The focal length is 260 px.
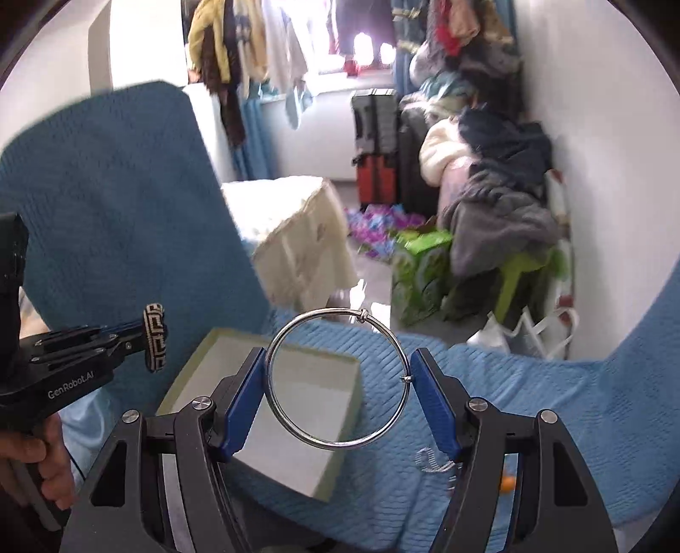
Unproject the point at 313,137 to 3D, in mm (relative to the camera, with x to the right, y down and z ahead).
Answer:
(-219, -1316, 2087)

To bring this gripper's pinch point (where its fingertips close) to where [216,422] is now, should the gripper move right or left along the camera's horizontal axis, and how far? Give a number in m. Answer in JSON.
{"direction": "left", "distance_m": 0.039}

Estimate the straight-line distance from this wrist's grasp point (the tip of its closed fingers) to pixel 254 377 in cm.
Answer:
4.8

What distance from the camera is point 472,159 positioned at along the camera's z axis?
798mm

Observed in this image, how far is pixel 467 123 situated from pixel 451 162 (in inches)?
7.39

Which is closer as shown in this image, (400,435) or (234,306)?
(400,435)

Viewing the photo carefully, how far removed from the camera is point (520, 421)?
0.204 feet

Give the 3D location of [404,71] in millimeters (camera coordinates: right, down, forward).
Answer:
(457, -1444, 1298)

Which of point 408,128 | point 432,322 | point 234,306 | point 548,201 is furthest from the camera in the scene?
point 408,128

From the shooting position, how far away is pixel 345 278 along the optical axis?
0.981 m

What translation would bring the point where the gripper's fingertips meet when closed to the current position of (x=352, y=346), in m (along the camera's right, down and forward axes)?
(0.026, 0.075, 0.328)

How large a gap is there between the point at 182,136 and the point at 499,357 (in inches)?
24.90

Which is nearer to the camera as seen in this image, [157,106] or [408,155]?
[157,106]

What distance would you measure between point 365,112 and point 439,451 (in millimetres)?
1568

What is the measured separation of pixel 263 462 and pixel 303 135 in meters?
2.443

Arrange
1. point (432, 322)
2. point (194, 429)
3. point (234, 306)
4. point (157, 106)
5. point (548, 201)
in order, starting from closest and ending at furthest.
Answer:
point (194, 429)
point (157, 106)
point (234, 306)
point (548, 201)
point (432, 322)

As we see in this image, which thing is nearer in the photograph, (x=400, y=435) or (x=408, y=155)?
(x=400, y=435)

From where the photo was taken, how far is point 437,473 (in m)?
0.260

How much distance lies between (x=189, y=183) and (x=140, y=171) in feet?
0.282

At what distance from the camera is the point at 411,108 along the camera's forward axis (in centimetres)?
120.6

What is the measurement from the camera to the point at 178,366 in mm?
331

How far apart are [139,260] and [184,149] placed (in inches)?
6.94

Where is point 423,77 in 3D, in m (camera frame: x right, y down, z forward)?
(0.509, -1.222, 1.127)

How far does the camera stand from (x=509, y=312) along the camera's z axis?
68.1 centimetres

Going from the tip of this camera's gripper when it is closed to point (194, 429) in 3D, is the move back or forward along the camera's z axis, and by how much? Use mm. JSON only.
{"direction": "back", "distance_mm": 70}

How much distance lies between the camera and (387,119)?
126.5 centimetres

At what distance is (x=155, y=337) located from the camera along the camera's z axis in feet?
0.444
